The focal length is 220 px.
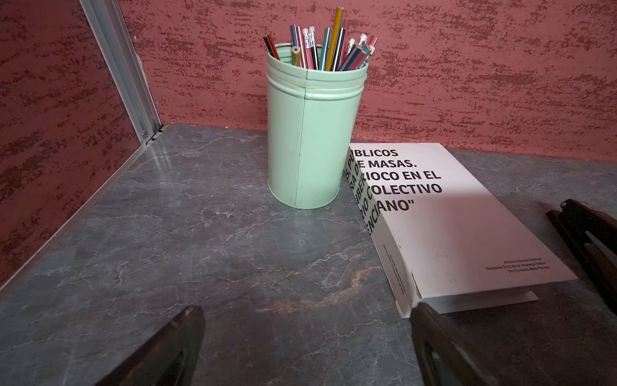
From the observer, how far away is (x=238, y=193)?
292mm

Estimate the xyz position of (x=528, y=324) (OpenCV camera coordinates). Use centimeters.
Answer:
(21.1, 11.8, 20.6)

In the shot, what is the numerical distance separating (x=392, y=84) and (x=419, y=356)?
406 mm

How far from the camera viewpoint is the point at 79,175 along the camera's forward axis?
0.305m

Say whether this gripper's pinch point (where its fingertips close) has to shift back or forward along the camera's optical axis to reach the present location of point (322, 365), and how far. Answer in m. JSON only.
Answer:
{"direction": "forward", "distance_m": 0.074}

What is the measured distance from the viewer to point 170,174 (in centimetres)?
30.6

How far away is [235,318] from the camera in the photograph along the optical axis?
186mm

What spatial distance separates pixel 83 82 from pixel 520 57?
2.238ft

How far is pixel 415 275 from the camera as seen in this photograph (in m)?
0.184

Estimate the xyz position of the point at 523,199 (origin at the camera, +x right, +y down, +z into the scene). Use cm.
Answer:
(34.2, 1.2, 34.2)

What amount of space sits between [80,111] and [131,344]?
0.310m

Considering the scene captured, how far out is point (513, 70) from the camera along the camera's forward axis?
1.251 feet

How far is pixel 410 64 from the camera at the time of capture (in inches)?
14.67

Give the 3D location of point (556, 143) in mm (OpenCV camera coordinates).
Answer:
(549, -99, 475)

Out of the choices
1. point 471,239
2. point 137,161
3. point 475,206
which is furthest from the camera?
point 137,161

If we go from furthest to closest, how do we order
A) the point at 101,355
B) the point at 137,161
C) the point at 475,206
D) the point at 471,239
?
the point at 137,161
the point at 475,206
the point at 471,239
the point at 101,355

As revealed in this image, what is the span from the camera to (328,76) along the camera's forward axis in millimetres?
182

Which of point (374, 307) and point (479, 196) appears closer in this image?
point (374, 307)

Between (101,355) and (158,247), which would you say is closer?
(101,355)

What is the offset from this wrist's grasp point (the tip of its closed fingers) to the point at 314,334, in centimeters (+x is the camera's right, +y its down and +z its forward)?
(0.7, 6.2, 8.8)

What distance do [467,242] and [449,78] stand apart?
0.308 meters

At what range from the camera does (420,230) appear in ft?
0.718

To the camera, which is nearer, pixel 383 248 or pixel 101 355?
pixel 101 355

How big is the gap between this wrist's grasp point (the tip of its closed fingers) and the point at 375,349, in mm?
125

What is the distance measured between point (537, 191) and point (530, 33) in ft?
0.781

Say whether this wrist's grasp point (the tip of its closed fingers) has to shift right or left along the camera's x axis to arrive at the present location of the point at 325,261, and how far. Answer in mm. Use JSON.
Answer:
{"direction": "right", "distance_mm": 21}

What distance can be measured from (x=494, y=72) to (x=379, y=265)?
39.8cm
